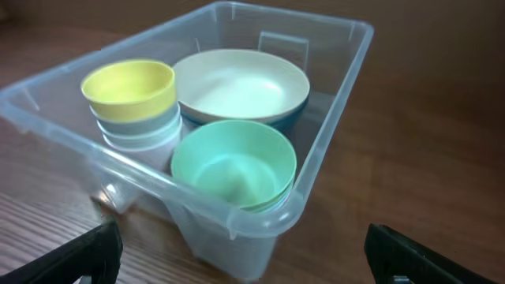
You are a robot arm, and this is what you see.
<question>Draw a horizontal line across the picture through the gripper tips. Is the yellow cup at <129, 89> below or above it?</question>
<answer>The yellow cup at <129, 89> appears above the gripper tips in the picture.</answer>
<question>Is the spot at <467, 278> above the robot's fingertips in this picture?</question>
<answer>No.</answer>
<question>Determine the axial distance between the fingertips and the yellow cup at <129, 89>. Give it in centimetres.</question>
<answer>About 17.4 cm.</answer>
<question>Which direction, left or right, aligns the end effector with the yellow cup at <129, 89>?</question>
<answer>Left, as far as I can tell.</answer>
